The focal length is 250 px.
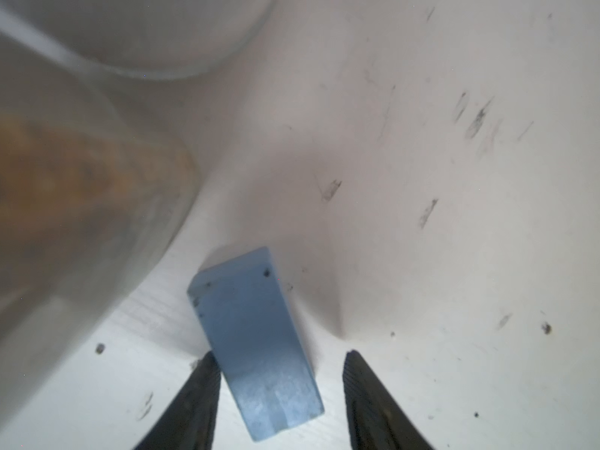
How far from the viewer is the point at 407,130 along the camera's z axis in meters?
0.095

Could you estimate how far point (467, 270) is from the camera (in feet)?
0.367

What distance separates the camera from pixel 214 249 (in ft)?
0.293

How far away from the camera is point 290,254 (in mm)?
96

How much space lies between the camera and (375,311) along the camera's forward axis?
10.8cm

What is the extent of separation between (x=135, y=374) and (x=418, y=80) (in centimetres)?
14.6

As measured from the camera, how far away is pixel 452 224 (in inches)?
4.17

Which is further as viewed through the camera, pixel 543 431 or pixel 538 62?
pixel 543 431

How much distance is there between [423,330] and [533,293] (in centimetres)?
5.3

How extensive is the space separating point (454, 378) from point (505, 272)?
5.0cm

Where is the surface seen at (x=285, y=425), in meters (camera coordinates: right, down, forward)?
(-0.006, 0.068, 0.093)

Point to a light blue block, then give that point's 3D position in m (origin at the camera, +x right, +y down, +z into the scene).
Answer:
(253, 342), at (-0.016, 0.037, 0.084)

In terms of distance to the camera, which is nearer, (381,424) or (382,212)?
(381,424)

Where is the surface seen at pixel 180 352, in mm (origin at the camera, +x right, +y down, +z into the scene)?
(-46, 46, 95)

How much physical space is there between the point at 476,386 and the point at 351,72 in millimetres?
140

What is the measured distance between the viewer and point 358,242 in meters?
0.100

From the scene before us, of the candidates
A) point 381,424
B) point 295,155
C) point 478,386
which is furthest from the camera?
point 478,386

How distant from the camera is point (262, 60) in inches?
3.15
